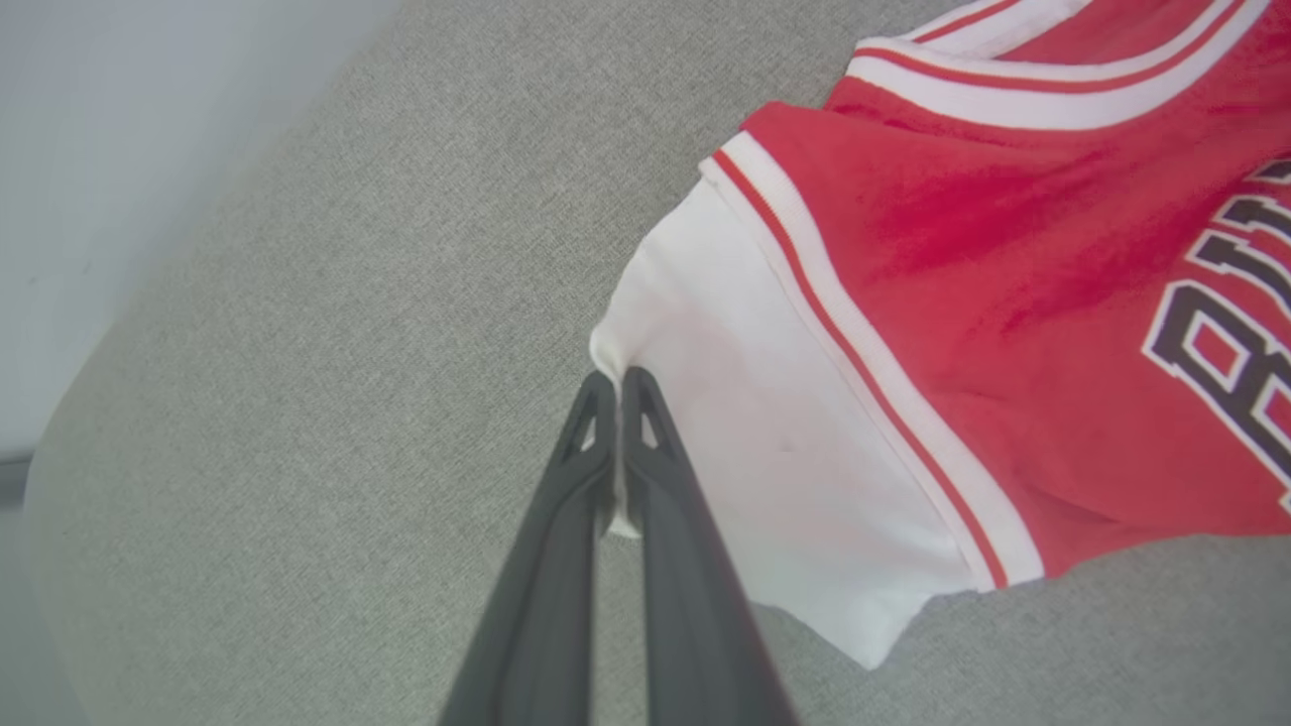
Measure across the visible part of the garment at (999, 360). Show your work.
Real size ≈ 18.4 cm
Endpoints: (896, 38), (1066, 569)
Size in pixels = √((1066 − 896)² + (569 − 38)²) = 558 px
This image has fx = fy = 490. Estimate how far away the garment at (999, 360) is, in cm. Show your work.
Distance = focal length × real size ÷ size in pixels = 490 × 18.4 ÷ 558 = 16.2 cm
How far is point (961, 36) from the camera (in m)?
0.16
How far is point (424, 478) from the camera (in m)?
0.19
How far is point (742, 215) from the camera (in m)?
0.16
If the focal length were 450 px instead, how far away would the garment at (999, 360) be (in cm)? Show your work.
Distance = focal length × real size ÷ size in pixels = 450 × 18.4 ÷ 558 = 14.8 cm
